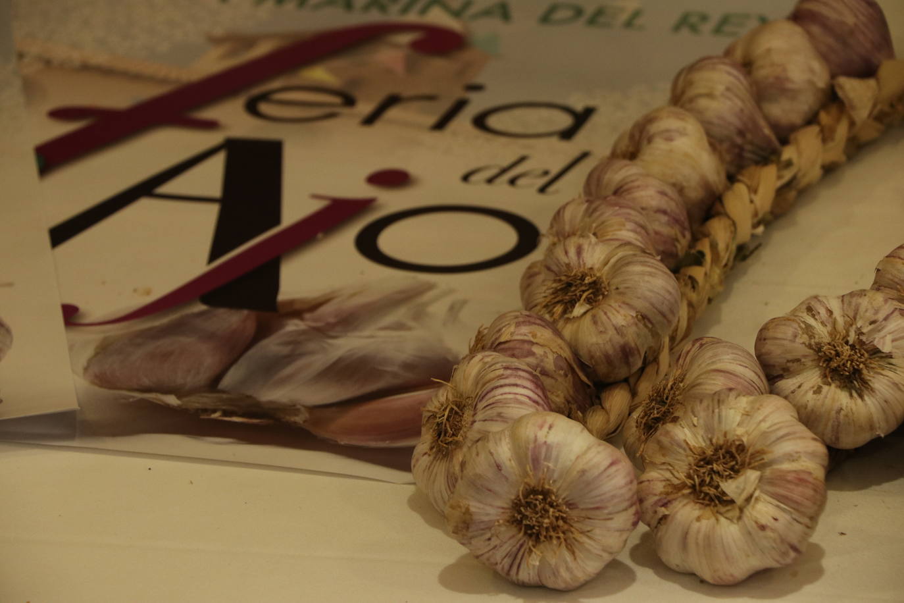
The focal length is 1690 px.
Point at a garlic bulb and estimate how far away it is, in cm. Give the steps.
Location: (733, 487)
Edges: (670, 567), (793, 408)
Apparent size = √((793 - 670)² + (567 - 408)²) = 201 px
True size ≈ 5.8 cm
Distance = focal length × true size / apparent size = 1690 × 5.8 / 201 = 48.8 cm
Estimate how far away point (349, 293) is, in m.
0.659
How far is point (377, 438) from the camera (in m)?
0.572
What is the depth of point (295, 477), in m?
0.555
